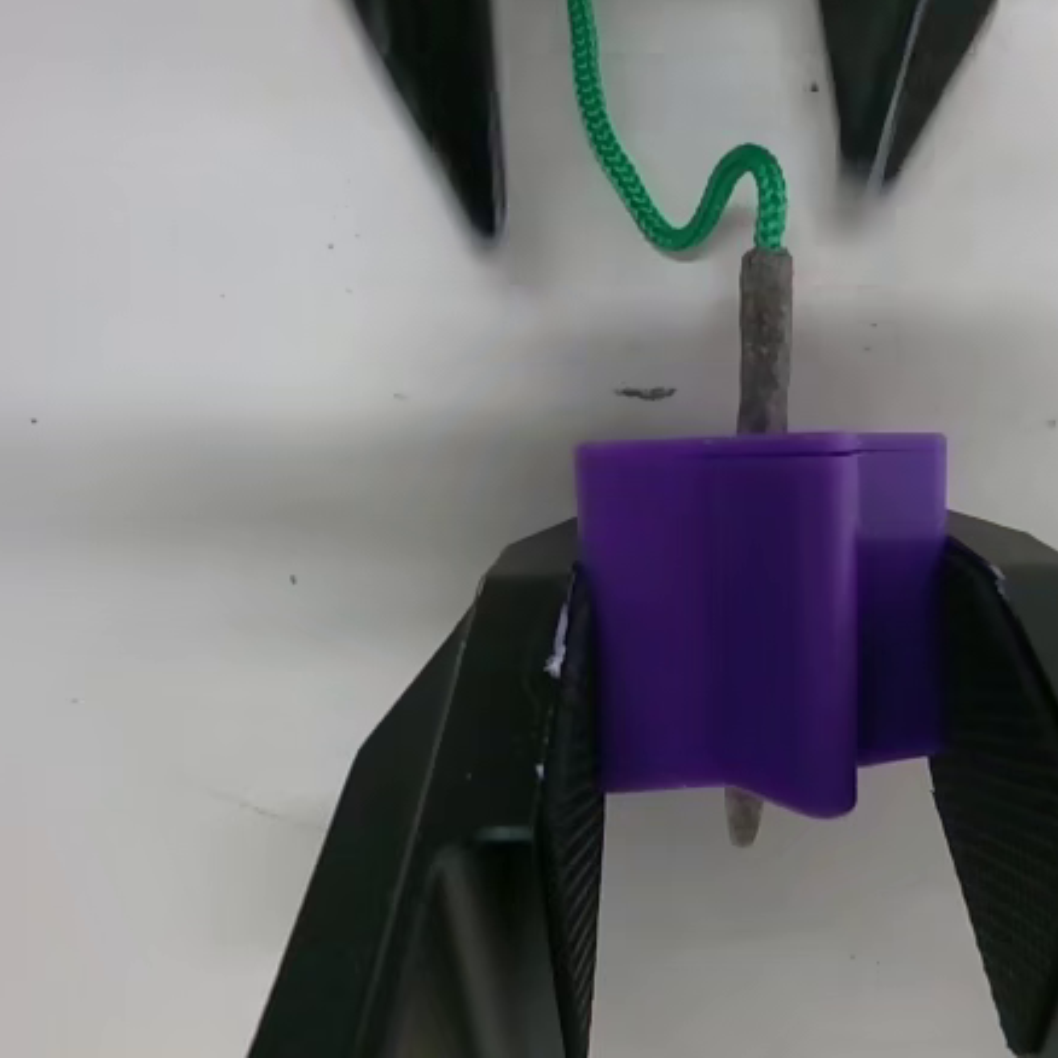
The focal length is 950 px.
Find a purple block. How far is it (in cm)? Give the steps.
Pixel: (759, 609)
Edge pixels: (762, 436), (762, 798)
Apparent size = 798 - 436 = 362 px
True size: about 2.9 cm
Depth = focal length * true size / apparent size = 950 * 2.9 / 362 = 7.6 cm
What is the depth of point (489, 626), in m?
0.07
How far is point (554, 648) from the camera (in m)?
0.07
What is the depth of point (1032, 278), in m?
0.10
